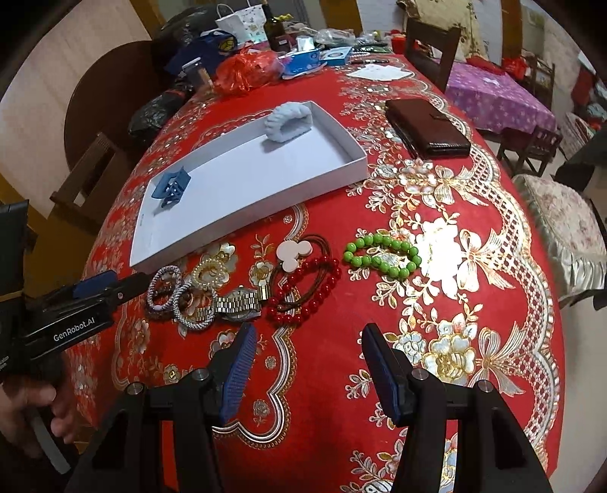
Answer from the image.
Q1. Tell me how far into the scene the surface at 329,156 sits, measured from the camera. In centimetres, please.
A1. Approximately 29.2 cm.

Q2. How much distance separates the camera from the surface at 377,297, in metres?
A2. Approximately 0.197 m.

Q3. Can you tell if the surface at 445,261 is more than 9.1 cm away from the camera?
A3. Yes.

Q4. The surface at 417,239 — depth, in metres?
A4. Approximately 0.212 m.

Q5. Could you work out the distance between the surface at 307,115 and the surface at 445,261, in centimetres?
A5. Approximately 29.1 cm.

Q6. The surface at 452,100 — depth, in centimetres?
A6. Approximately 102.1 cm.

